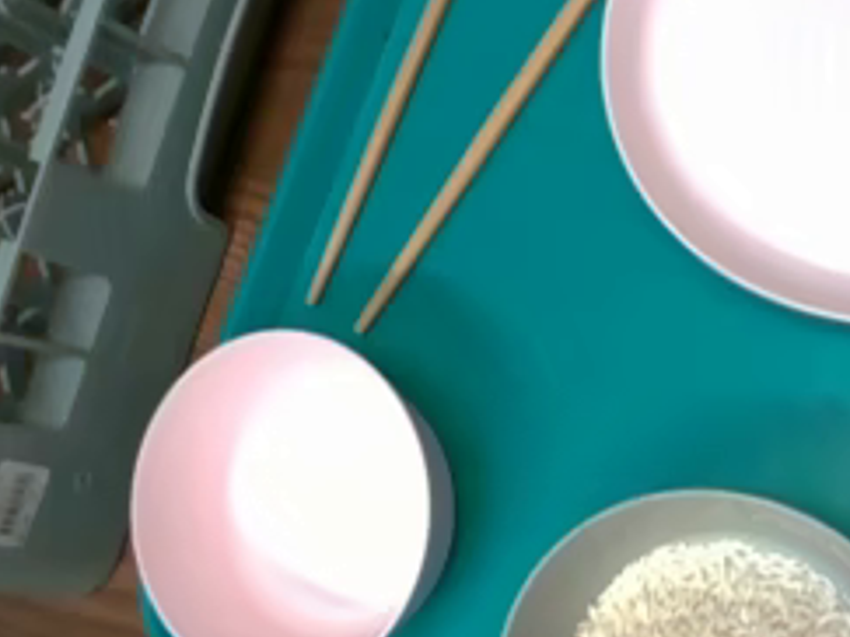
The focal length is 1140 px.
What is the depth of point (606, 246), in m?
0.386
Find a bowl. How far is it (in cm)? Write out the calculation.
Position in the image: (292, 481)
Edges: (167, 624), (397, 394)
Apparent size = √((397 − 167)² + (624 − 394)²) = 325 px
Actual size ≈ 11.7 cm
Depth = focal length × actual size / apparent size = 1140 × 11.7 / 325 = 41.0 cm
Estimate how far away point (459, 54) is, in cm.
42.7
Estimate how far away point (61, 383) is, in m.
0.429
